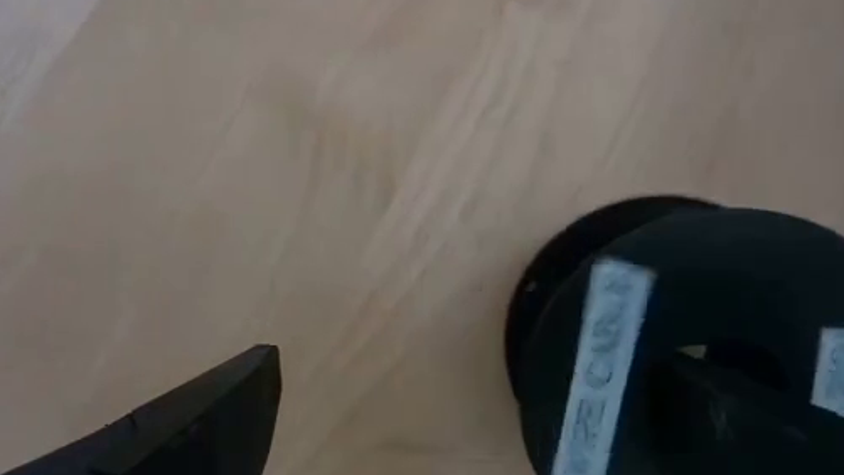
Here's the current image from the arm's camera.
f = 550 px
the round spool in-plane TCP correction: right by 5.2 centimetres / up by 2.3 centimetres
